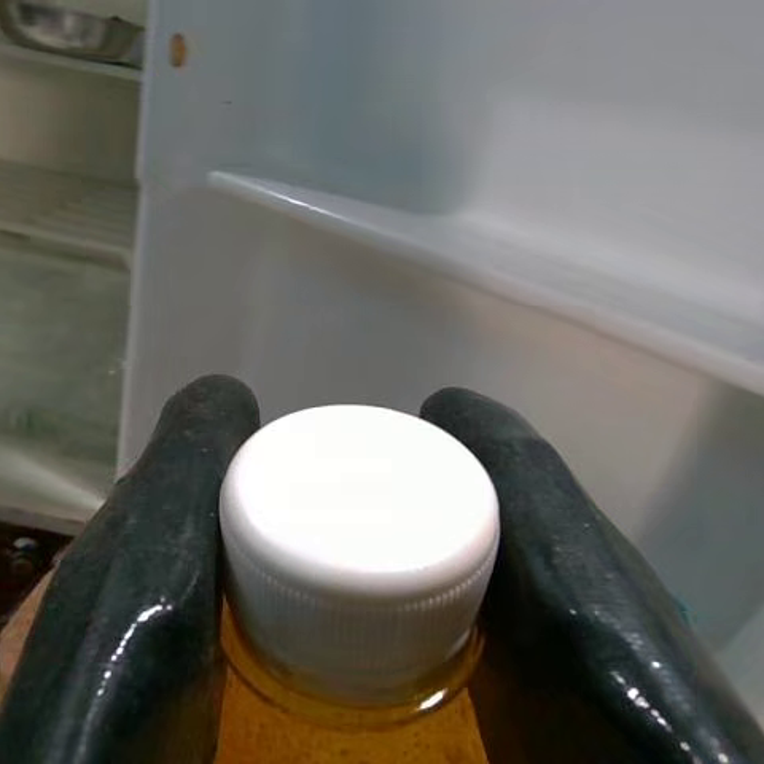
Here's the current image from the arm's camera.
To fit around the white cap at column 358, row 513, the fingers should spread 0.026 metres.
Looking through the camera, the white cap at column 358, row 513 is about 0.062 metres away.
